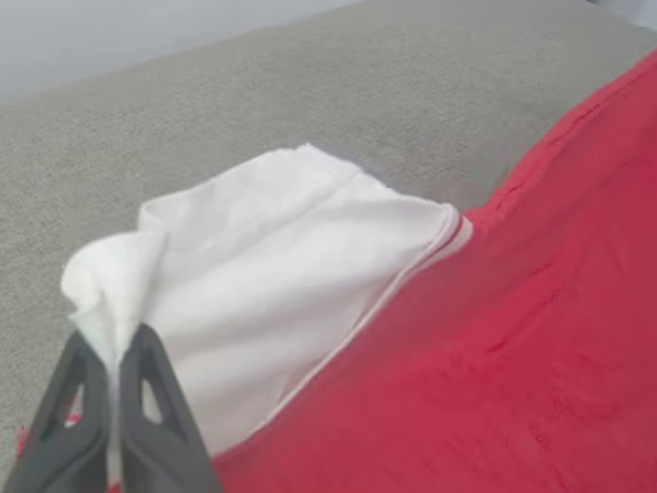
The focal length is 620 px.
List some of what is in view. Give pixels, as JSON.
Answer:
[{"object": "white cloth", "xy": [271, 267]}]

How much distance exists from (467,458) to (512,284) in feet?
0.326

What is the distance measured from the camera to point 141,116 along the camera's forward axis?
0.417 meters

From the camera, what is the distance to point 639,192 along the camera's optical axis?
386 mm

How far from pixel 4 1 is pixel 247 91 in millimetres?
263

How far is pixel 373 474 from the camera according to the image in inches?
10.36

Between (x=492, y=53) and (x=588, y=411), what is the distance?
333 millimetres

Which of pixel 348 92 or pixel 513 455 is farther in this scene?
pixel 348 92

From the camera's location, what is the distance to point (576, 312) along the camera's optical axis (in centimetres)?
35.2

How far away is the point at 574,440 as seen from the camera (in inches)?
11.85

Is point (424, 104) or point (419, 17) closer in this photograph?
point (424, 104)

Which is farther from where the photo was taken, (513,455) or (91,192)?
(91,192)

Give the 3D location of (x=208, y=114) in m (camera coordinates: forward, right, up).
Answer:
(0.428, -0.081, 0.091)

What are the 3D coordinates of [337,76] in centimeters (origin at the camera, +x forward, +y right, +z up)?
(49.3, 0.4, 12.6)

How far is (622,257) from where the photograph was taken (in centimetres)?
38.1

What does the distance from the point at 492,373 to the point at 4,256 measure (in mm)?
247

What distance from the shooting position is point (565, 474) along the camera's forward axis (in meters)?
0.288

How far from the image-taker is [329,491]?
0.826 ft
